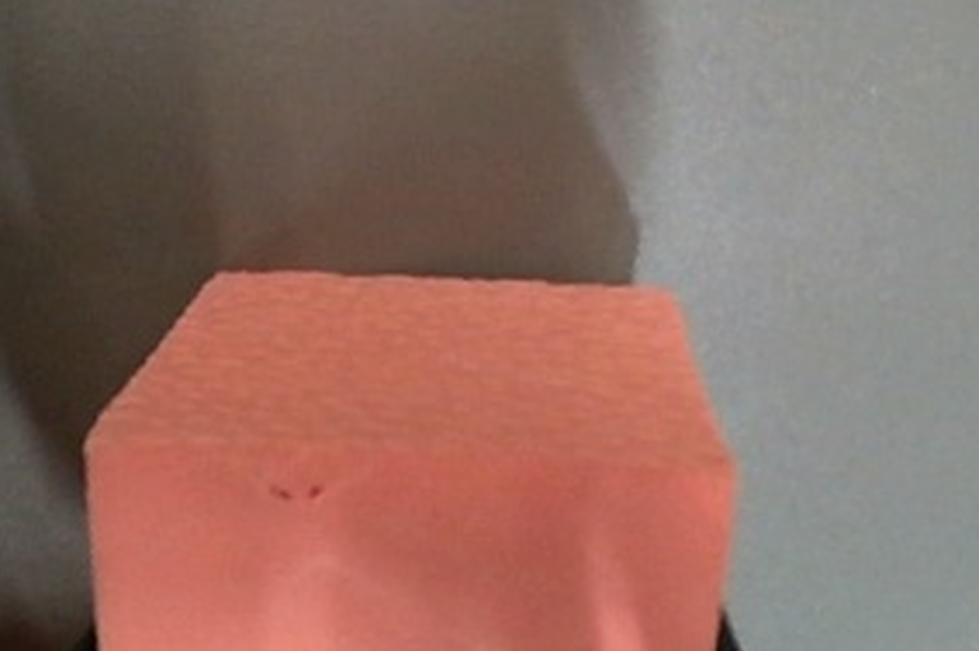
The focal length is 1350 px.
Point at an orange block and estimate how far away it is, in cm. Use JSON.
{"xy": [406, 545], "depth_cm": 12.1}
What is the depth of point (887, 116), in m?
0.18
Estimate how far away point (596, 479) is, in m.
0.12
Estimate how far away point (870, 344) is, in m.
0.19
